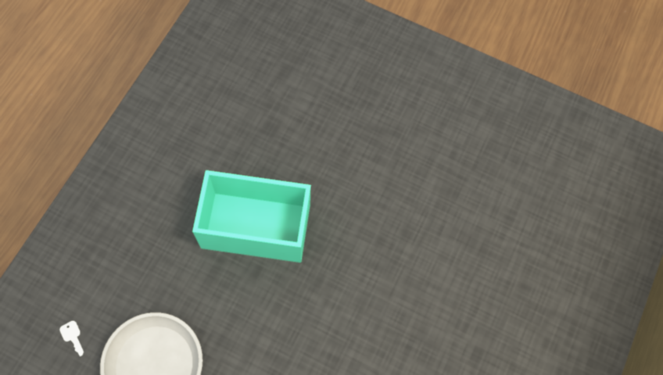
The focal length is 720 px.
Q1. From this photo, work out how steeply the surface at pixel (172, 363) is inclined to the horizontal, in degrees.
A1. 0°

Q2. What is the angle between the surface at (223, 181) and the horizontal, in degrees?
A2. 90°

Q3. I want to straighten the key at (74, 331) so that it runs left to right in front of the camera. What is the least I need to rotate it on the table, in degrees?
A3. 60°

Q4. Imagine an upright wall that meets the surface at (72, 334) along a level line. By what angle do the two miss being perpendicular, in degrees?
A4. 2°

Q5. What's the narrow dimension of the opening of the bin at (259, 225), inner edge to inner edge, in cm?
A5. 7.4 centimeters

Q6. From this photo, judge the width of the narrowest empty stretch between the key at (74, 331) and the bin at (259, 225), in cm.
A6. 18.5 centimeters

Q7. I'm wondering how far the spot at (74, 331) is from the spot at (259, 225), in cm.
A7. 27.5 centimeters

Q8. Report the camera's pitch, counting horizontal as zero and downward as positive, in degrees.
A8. 70°

